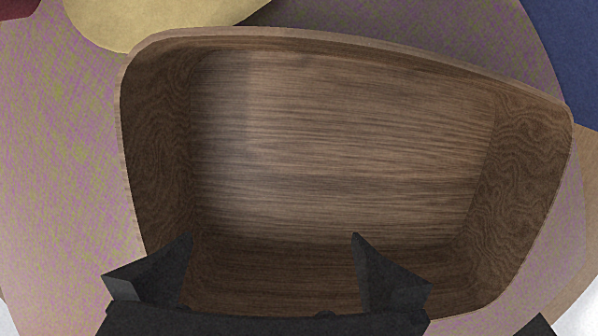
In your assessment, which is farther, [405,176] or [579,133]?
[579,133]

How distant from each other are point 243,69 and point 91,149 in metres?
0.15

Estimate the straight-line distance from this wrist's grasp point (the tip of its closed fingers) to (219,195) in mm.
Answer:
98

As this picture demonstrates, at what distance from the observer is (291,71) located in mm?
159

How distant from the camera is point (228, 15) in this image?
5.06 inches

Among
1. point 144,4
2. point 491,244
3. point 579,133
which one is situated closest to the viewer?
point 144,4

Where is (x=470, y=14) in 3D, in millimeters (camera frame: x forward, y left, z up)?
(144, -132, 118)

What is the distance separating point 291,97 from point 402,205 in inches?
4.82

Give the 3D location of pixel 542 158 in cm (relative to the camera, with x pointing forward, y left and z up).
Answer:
(12.1, -16.5, 0.6)

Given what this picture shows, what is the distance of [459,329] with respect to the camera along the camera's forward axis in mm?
293

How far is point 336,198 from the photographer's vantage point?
0.19 metres

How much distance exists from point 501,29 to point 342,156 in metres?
0.18

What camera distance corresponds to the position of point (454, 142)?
0.18 metres

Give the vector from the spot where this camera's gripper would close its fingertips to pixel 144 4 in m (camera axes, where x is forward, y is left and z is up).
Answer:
(0.026, 0.093, 0.142)

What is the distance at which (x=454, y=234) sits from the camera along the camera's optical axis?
0.21m

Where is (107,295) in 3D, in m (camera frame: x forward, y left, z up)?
(0.247, 0.252, -0.168)

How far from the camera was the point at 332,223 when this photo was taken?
202mm

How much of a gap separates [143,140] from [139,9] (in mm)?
105

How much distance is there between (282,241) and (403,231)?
0.10m

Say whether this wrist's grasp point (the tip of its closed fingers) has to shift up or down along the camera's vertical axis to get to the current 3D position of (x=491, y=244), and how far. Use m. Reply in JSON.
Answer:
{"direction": "down", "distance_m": 0.033}

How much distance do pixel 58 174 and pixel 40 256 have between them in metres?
0.19

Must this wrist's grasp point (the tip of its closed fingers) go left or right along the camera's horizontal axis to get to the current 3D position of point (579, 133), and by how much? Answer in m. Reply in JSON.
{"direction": "right", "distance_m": 1.606}

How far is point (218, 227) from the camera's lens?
0.661 feet

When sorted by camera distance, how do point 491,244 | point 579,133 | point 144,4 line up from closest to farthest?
point 144,4 → point 491,244 → point 579,133

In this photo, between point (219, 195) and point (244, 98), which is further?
point (219, 195)

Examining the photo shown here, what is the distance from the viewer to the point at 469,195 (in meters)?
0.20
